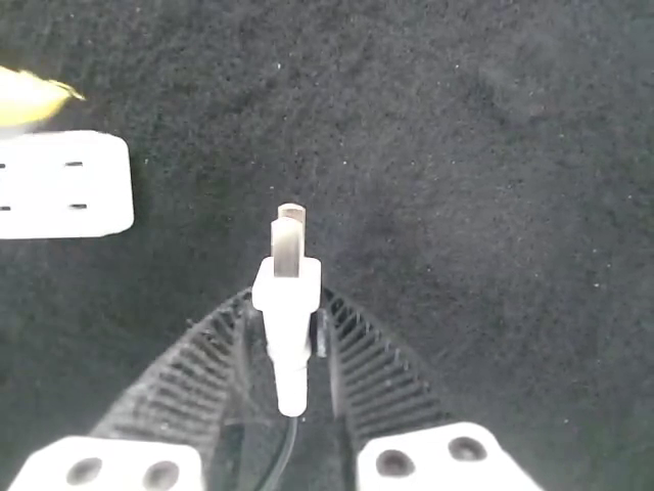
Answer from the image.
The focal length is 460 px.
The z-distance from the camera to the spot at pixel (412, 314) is 6.2 inches.
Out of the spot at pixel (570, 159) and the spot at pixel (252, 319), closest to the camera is the spot at pixel (252, 319).
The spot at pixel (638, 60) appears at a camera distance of 6.1 inches.
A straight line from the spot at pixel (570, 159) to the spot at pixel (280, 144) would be 3.8 inches long.
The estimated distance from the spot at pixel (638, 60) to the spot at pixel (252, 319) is 6.0 inches.
